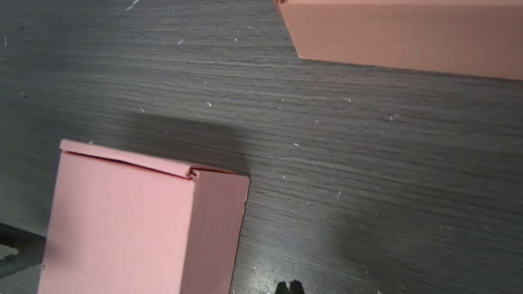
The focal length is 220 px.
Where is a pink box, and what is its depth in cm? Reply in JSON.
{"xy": [146, 221], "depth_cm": 11.4}
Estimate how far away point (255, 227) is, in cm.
14.0
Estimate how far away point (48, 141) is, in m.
0.209
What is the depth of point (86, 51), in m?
0.199
